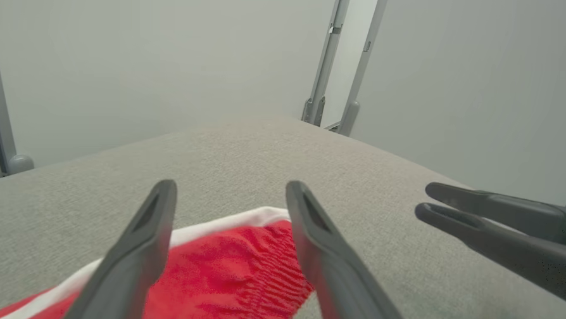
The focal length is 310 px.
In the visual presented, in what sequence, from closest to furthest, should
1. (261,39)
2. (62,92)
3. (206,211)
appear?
(206,211)
(62,92)
(261,39)

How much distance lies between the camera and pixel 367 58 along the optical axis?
4.376 feet

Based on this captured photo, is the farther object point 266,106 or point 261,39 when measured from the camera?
point 266,106

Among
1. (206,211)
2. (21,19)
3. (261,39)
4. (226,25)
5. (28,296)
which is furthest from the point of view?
(261,39)

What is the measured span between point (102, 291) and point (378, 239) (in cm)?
27.4

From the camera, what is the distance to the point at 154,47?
0.649m

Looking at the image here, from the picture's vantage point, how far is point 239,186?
1.052ft

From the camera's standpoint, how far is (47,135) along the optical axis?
53.2 centimetres

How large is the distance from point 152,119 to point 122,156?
1.365ft

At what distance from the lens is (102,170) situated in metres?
0.300

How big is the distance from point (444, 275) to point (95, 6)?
0.654m

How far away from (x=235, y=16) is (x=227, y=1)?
0.160 ft

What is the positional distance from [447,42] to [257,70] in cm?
66.5

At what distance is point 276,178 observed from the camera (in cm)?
35.1

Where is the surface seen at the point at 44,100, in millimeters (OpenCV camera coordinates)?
(-432, -108, 505)

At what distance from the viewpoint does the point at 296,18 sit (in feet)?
3.392

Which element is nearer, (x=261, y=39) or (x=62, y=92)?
(x=62, y=92)

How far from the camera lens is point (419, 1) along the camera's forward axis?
1.167 meters

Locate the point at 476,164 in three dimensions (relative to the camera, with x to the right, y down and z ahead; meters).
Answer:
(0.666, 0.019, 1.160)

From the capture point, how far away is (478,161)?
1155 millimetres

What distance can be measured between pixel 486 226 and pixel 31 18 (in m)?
0.635

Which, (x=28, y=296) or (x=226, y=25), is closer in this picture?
(x=28, y=296)

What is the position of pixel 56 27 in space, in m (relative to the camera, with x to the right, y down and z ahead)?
(-0.387, -0.228, 0.481)
